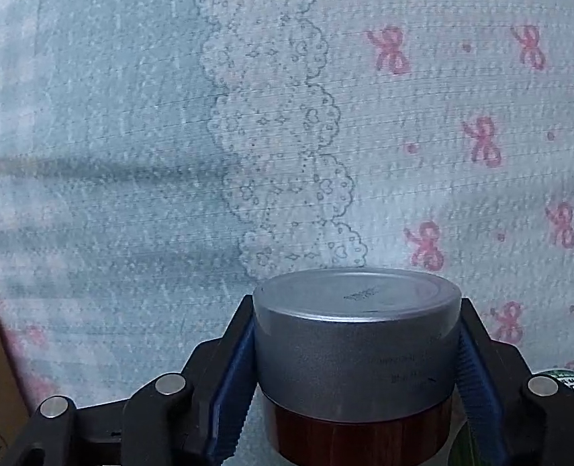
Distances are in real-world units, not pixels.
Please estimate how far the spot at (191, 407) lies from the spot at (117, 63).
The distance is about 105 millimetres.
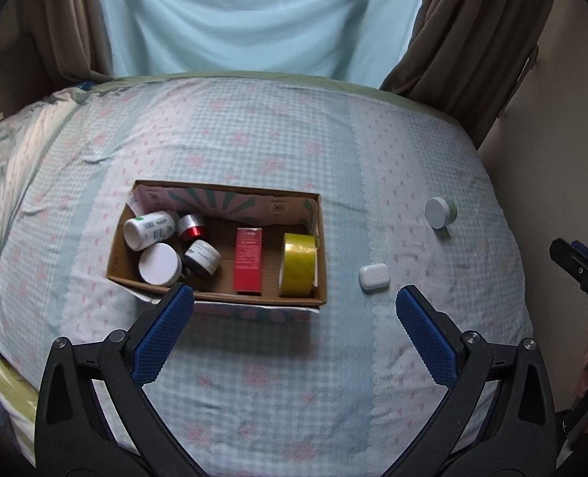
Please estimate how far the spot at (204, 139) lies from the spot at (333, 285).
The distance is about 414 millimetres.
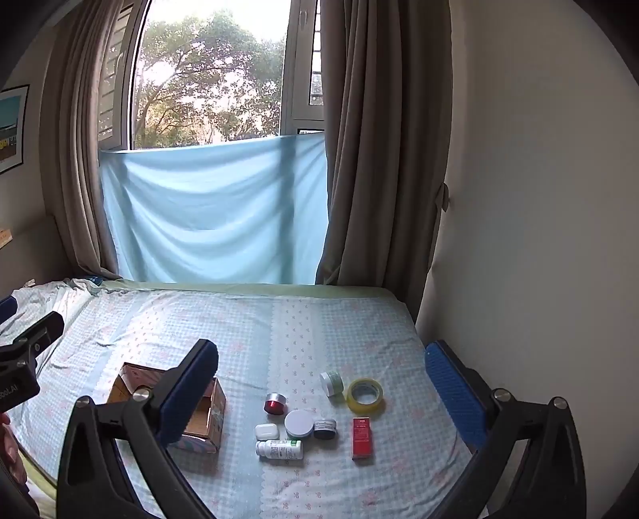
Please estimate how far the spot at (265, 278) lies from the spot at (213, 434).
The distance is about 873 millimetres.
